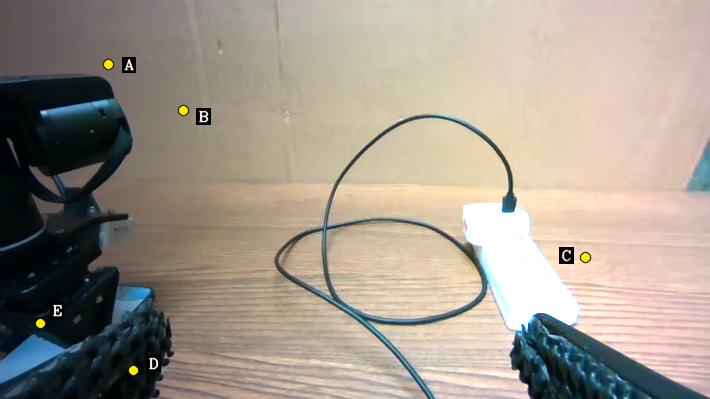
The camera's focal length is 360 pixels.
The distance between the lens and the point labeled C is 42.0 centimeters.
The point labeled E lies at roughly 24.4 centimeters from the camera.
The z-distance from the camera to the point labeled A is 59.0 centimeters.
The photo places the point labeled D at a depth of 7.9 centimeters.
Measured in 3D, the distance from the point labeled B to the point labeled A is 13.8 centimeters.
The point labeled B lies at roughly 61.0 centimeters from the camera.
